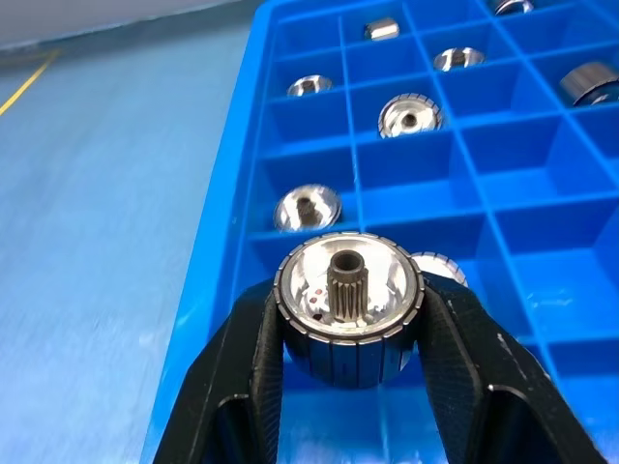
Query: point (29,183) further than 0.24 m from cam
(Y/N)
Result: Y
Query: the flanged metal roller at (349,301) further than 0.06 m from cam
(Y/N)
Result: Y
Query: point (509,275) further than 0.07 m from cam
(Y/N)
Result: Y
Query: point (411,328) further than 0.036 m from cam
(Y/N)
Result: Y
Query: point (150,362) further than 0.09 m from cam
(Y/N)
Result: Y
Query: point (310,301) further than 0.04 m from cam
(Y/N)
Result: Y
